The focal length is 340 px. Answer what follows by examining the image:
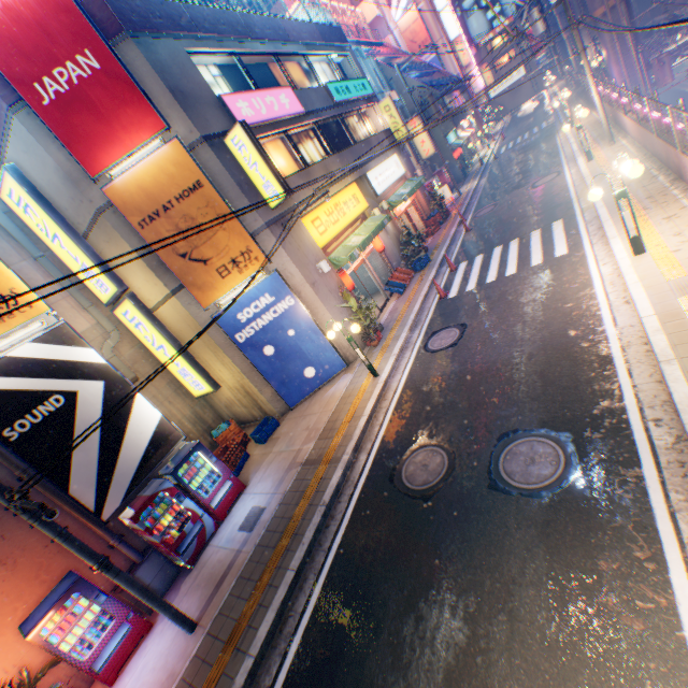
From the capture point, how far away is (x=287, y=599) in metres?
6.41

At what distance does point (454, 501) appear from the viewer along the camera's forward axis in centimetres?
612

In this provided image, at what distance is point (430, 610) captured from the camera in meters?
4.95

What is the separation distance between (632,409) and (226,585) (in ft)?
28.2

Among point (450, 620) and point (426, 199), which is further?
point (426, 199)

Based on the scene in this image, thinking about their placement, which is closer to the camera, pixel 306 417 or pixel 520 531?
pixel 520 531

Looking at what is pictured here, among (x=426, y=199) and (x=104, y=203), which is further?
(x=426, y=199)

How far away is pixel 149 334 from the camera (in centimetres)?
1266

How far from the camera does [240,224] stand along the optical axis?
10977 mm

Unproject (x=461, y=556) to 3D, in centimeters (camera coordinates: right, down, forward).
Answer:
(181, 327, 529)

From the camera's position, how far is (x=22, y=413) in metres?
7.65

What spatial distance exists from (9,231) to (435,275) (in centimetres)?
1598

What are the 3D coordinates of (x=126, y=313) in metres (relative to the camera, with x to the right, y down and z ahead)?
(-7.86, -1.11, 12.42)

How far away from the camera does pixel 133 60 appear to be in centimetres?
959

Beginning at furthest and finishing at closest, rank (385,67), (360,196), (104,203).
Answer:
(385,67) > (360,196) > (104,203)

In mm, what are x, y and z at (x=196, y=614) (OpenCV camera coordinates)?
(-3145, 5753, 7320)

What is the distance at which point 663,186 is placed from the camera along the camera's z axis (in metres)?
10.1

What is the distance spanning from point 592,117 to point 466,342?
2262 cm

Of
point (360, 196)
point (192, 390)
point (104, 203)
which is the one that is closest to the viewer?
point (104, 203)

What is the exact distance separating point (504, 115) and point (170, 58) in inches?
2856

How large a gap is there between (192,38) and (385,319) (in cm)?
1174

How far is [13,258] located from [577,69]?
69.9 metres

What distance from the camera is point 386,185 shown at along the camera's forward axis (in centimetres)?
1953
